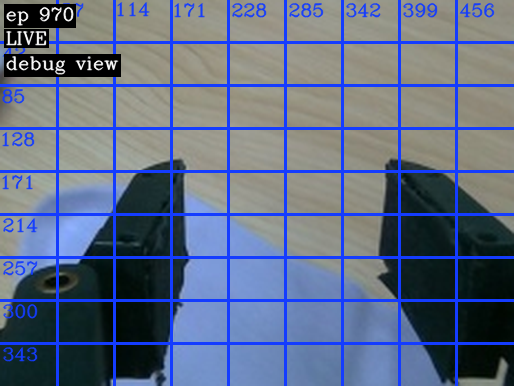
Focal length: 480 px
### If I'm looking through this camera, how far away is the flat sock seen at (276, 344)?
16.1cm.

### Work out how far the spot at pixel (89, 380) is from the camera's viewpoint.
5.2cm.

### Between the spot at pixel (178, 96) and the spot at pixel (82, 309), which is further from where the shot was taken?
The spot at pixel (178, 96).

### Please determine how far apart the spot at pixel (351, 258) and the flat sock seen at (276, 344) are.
4.4cm.

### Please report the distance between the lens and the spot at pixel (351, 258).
18.2cm.

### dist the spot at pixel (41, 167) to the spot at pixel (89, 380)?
18.6cm.

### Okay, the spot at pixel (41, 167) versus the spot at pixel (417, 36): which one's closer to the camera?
The spot at pixel (41, 167).

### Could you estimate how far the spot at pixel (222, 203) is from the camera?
20.0cm.

